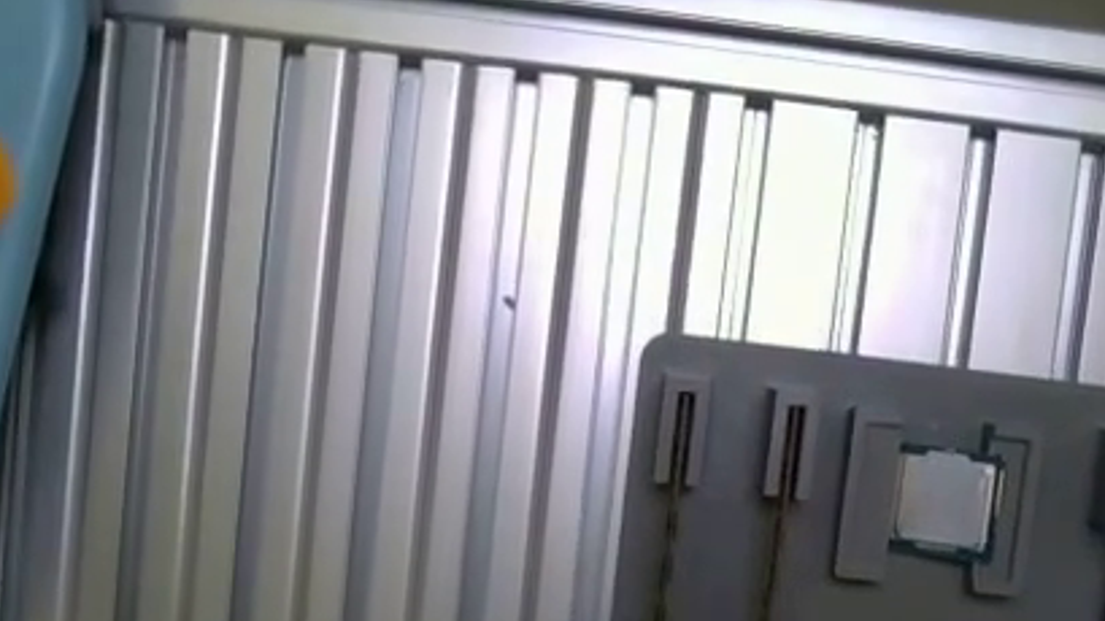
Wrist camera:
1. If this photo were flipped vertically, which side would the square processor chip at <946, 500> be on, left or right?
right
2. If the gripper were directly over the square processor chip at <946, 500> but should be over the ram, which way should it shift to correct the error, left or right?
left
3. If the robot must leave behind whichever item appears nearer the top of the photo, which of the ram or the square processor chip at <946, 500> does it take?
the ram
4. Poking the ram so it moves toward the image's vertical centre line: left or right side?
right
